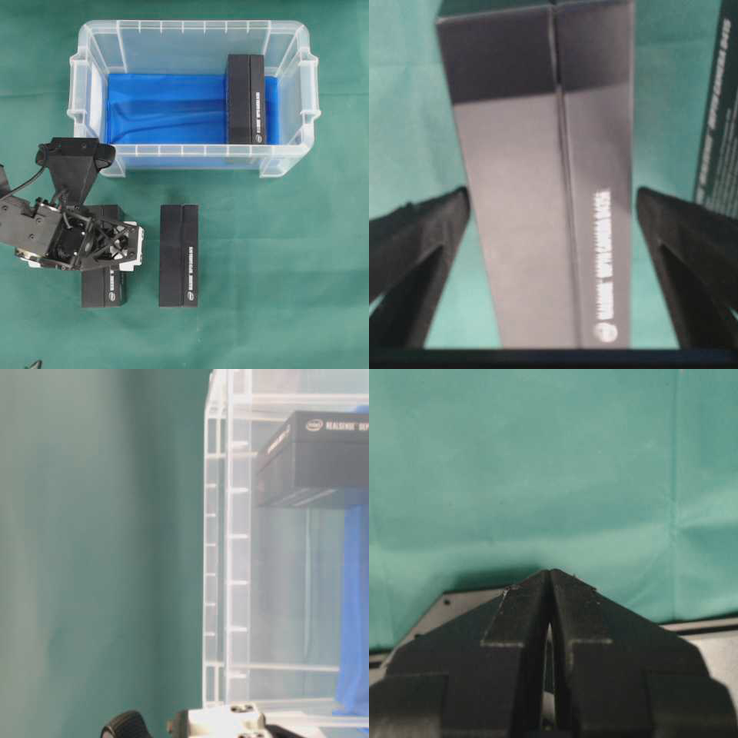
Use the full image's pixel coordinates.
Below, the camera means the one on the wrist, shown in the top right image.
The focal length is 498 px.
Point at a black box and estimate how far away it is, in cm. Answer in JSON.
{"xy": [544, 176], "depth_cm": 15.6}
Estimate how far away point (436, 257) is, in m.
0.146
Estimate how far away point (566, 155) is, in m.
0.152
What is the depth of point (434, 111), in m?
0.241
